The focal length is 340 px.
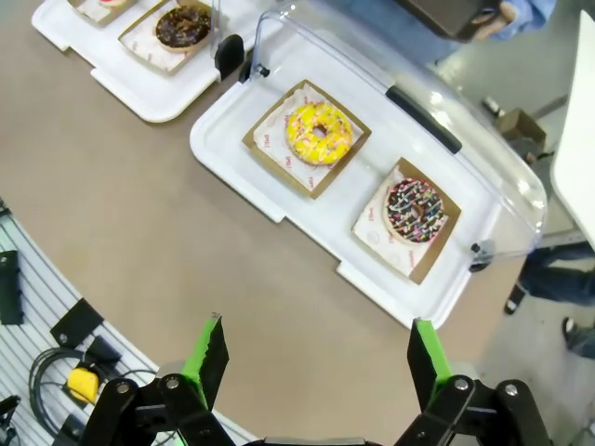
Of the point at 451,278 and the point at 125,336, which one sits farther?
the point at 451,278

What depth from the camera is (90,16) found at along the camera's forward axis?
444 millimetres

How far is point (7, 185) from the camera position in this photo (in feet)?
1.299

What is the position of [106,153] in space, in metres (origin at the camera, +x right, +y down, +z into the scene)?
(-0.283, -0.115, 0.433)

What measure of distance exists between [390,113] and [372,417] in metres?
0.479

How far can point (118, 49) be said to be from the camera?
454mm

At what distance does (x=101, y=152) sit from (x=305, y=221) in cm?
32.0

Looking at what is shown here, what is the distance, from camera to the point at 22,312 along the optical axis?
1.629ft

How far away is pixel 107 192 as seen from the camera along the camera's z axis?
16.80 inches

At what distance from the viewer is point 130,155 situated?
17.28 inches

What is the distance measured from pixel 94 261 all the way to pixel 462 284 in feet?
1.775

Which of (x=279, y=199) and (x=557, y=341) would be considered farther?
(x=557, y=341)

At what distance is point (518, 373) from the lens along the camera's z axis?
1.432 m

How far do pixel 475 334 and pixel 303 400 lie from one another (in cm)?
30.3

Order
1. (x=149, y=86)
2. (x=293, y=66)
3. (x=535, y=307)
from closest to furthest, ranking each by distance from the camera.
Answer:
(x=149, y=86) < (x=293, y=66) < (x=535, y=307)

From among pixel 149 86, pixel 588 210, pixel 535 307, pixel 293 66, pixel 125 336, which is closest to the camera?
pixel 125 336

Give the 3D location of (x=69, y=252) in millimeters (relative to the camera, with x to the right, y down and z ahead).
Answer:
(-329, 30, 406)

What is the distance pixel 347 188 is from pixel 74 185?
0.406m

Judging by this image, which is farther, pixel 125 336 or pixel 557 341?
pixel 557 341

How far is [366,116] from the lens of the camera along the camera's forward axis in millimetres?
505

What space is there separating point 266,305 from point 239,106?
287 millimetres

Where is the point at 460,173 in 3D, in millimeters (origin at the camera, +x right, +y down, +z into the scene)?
(277, -99, 522)

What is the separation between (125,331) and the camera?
0.406m
